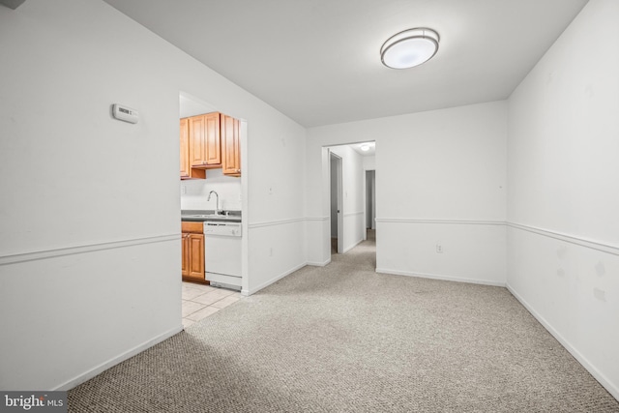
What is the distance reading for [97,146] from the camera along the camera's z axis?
1626 millimetres

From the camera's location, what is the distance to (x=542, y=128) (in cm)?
233

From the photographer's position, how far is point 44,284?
1.40 meters

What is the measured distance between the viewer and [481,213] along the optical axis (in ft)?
11.3

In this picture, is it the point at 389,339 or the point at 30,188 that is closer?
the point at 30,188

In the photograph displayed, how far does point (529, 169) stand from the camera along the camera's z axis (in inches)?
102

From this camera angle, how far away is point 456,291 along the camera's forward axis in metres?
3.15

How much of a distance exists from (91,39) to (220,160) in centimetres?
203

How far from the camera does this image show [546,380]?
1550mm

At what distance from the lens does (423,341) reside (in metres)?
2.00

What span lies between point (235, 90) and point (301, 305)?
2.52 meters

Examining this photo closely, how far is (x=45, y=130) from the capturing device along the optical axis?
4.61 ft

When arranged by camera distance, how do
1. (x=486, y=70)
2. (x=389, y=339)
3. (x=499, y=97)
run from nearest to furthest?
(x=389, y=339) < (x=486, y=70) < (x=499, y=97)

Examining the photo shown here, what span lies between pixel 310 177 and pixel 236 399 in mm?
3479

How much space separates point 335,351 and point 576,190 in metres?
2.11

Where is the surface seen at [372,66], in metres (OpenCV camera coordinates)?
(0.62, -1.38, 2.47)

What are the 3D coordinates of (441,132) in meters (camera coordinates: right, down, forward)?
(1.92, -1.07, 3.64)

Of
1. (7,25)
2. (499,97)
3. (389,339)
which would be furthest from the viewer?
(499,97)

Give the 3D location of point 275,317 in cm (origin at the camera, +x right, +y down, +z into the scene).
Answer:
(-34, 109, 245)

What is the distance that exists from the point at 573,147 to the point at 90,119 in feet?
11.0

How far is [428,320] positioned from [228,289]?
2373mm

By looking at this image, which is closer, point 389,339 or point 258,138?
point 389,339

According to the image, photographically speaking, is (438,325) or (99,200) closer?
(99,200)
